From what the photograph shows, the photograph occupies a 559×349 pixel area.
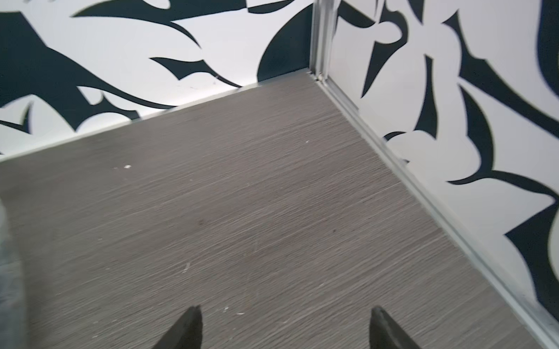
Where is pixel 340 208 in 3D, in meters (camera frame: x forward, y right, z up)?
(0.342, 0.090, -0.047)

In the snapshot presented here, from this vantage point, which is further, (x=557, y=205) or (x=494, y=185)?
(x=494, y=185)

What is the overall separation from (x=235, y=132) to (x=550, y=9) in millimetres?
416

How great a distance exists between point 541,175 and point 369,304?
235 mm

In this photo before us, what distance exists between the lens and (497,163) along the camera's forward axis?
0.952ft

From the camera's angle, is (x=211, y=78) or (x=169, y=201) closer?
(x=169, y=201)

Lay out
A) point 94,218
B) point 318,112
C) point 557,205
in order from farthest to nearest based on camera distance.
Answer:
point 318,112 → point 94,218 → point 557,205

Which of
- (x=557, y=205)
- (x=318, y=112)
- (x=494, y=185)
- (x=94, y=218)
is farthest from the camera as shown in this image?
(x=318, y=112)

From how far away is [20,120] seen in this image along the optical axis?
0.437m

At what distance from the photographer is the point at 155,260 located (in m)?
0.313

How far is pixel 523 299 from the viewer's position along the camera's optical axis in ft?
0.854

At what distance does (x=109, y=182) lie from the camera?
0.400 m

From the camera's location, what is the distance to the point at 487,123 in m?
0.288

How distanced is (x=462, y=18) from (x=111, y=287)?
1.731 ft

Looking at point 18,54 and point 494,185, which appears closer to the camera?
point 494,185

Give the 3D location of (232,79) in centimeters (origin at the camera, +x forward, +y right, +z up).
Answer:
(53.2, -10.2, 19.4)

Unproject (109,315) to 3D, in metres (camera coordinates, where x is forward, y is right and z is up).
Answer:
(0.278, -0.197, -0.153)

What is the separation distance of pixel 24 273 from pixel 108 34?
34.7cm

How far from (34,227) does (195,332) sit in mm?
425

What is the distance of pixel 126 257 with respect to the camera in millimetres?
319

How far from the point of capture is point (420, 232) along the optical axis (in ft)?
1.029

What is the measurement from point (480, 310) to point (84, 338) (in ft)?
1.461

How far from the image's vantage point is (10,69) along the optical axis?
1.267 ft
